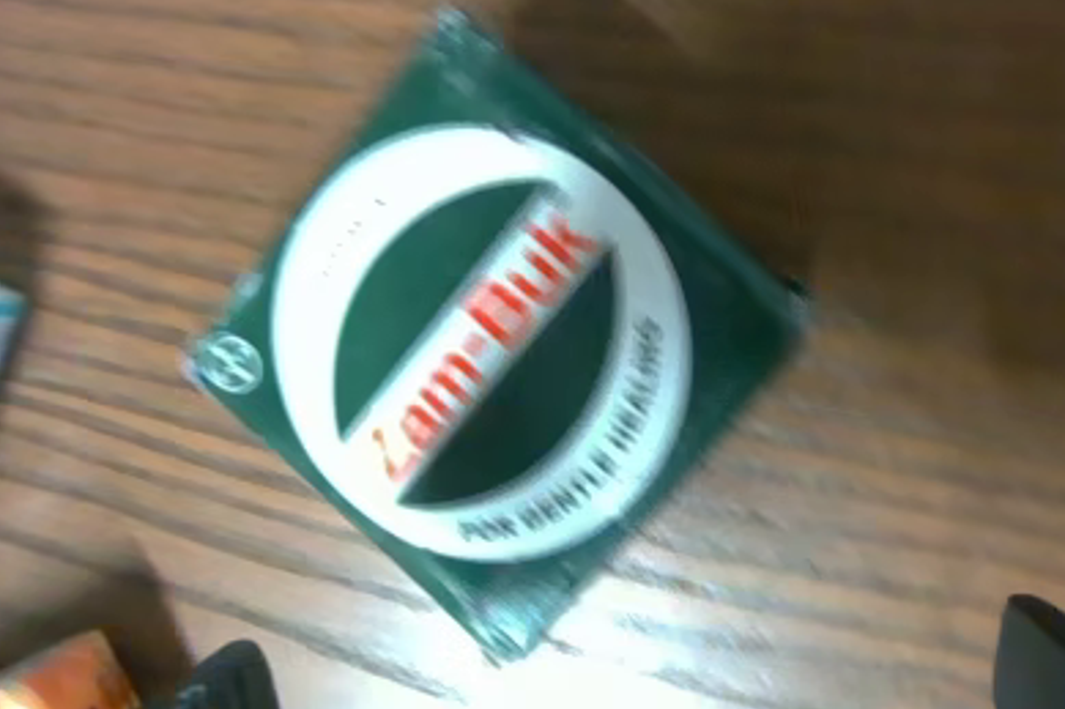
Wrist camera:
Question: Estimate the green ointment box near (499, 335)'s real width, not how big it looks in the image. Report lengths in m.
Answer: 0.058m

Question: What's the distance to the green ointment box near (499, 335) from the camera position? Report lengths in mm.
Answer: 110mm

